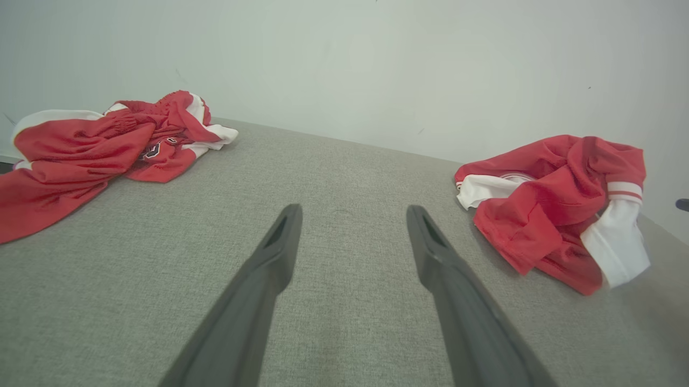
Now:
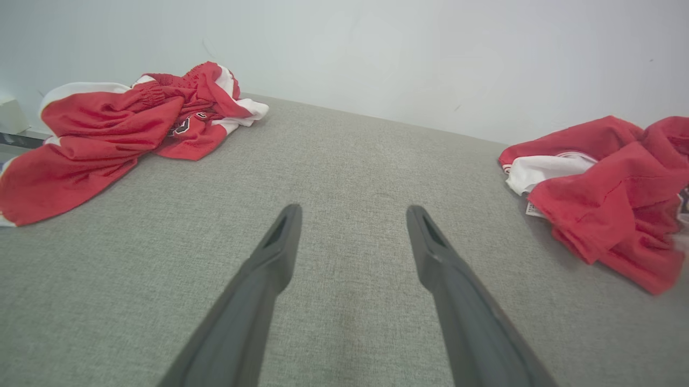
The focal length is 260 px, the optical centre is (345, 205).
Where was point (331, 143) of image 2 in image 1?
[297, 165]
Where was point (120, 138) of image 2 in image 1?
[92, 162]
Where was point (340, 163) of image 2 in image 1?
[304, 183]
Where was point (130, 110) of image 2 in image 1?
[102, 136]
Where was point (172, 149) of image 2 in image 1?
[142, 172]
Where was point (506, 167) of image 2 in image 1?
[458, 184]
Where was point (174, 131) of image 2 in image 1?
[145, 155]
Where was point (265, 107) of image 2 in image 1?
[234, 132]
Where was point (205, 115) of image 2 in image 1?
[176, 140]
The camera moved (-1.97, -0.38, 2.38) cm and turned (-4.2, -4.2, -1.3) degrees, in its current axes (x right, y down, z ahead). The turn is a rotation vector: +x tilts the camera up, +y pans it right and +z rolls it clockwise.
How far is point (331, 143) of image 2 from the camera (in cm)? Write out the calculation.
Same point in image 1: (297, 165)
Lens distortion: small
With the camera's turn undone = (297, 165) rotated by (4.2, 4.2, 1.3) degrees = (317, 145)
Shift in x = 317 - 331 = -14 px
Pixels from centre = 317 - 345 = -28 px
Depth = (focal length * move right - pixels from centre * move ahead) / shift = (260 * (-1.97) - (-28) * 2.38) / (-14) = (-512.2 - (-66.64)) / (-14) = -445.56 / (-14) = 31.8 cm
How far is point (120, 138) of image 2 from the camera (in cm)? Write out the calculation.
Same point in image 1: (92, 162)
Lens distortion: too large to triangulate
Depth by eye: about 22.8 cm
